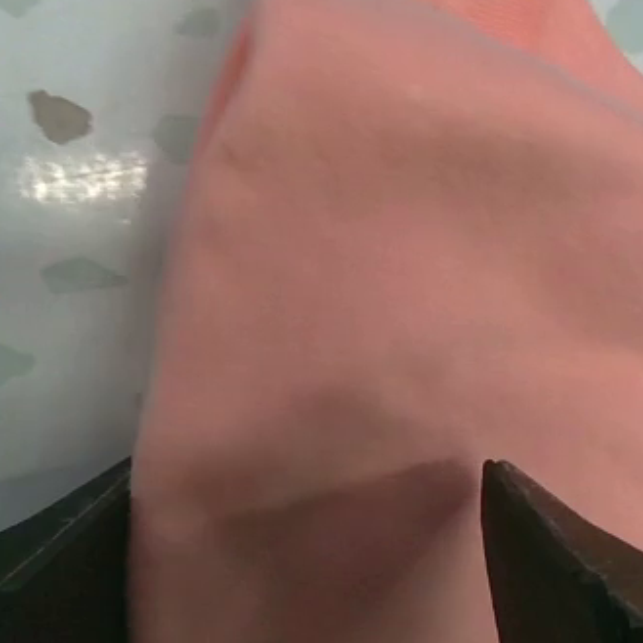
Lateral offset direction of the pink cloth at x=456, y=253 relative to the TCP: left or right? My answer: right.
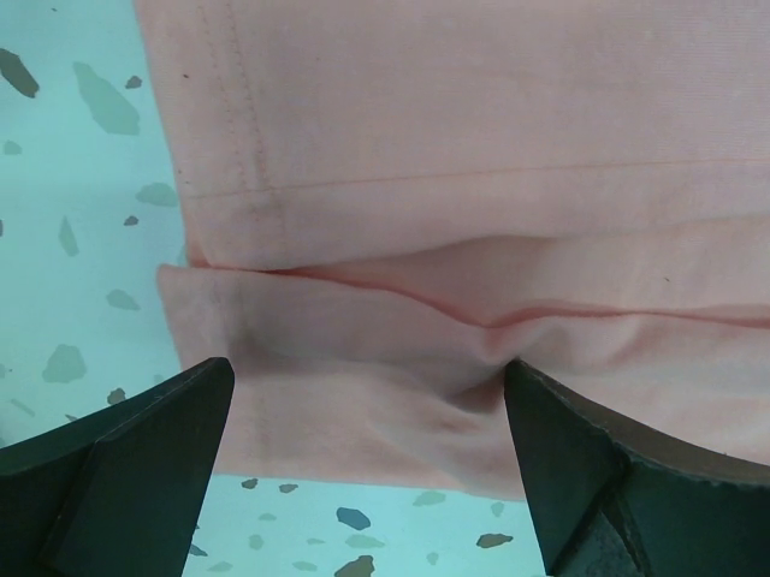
Lateral offset direction of the pink cloth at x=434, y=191 relative to the TCP: left or right? My answer: right.
